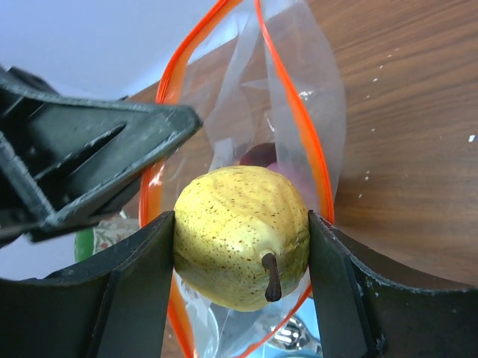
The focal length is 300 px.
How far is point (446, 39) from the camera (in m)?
0.271
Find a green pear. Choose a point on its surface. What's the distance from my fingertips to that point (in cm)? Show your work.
Where the fingertips would meet: at (242, 219), depth ≈ 14.9 cm
Green pear: at (241, 245), depth ≈ 11.4 cm
Ahead = object depth − fingertip depth = 11.4 − 14.9 = -3.5 cm
Right of the fingertips ≈ 0.0 cm
Down from the fingertips ≈ 0.6 cm
Distance = √(ahead² + right² + down²) = √((-3.5)² + 0.0² + 0.6²) = 3.6 cm
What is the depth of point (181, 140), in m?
0.144
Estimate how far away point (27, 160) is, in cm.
13.9
